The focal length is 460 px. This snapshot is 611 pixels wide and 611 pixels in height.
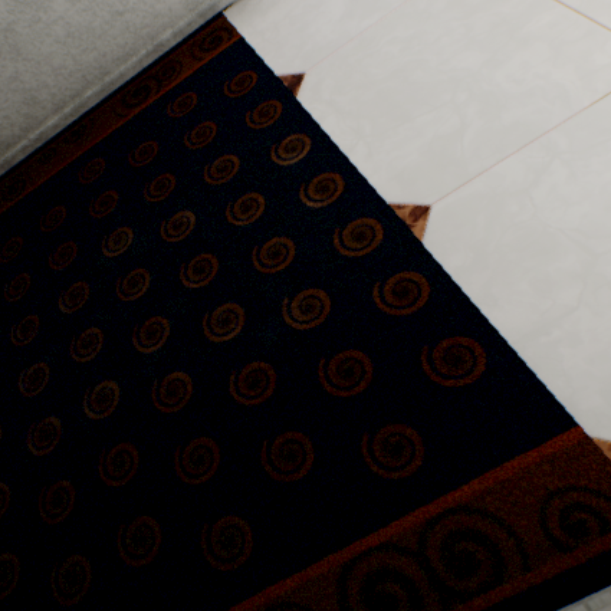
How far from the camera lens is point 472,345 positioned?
3.58ft

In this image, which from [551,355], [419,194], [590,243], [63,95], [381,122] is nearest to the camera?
[551,355]

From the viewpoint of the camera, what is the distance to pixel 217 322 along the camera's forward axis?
132cm

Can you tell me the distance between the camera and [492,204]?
125cm

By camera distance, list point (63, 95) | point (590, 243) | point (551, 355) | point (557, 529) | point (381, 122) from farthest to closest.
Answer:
point (63, 95) → point (381, 122) → point (590, 243) → point (551, 355) → point (557, 529)

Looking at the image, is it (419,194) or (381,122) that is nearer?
(419,194)

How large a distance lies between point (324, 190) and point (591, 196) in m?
0.66

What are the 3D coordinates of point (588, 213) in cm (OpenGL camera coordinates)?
(64, 20, -117)

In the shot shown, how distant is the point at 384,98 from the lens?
1534mm

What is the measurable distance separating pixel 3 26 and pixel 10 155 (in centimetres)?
51

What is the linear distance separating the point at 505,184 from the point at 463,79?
1.33 ft

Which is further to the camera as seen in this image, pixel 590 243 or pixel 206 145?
pixel 206 145

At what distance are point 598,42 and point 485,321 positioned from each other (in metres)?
0.86

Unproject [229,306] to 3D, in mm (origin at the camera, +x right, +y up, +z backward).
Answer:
(-230, -10, -1335)

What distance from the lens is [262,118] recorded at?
5.44 feet

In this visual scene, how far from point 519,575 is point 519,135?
1062 mm

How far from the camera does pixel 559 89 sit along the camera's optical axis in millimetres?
1356

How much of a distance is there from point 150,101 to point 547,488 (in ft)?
6.25

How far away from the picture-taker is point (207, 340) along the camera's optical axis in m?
1.30

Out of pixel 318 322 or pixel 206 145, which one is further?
pixel 206 145

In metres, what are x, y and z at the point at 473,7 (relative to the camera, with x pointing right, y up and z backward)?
(0.50, 0.91, -1.59)

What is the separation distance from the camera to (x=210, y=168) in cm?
162

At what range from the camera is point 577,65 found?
4.51 feet
